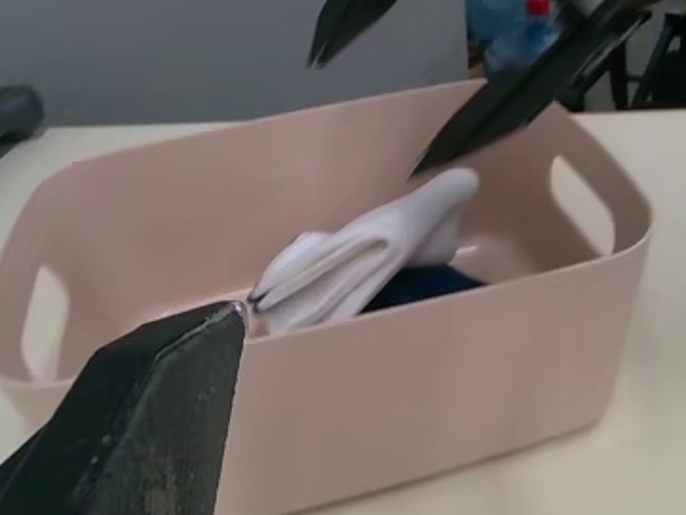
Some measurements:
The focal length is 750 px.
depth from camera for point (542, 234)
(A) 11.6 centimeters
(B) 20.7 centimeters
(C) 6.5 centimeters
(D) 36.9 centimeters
(D) 36.9 centimeters
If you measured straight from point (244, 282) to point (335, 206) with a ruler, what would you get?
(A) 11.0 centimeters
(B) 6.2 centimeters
(B) 6.2 centimeters
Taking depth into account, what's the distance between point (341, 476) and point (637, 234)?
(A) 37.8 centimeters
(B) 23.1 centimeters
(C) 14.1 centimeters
(C) 14.1 centimeters
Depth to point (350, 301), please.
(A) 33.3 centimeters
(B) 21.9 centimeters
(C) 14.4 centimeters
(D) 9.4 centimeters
(A) 33.3 centimeters
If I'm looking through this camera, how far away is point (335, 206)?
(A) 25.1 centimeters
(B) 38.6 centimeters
(B) 38.6 centimeters
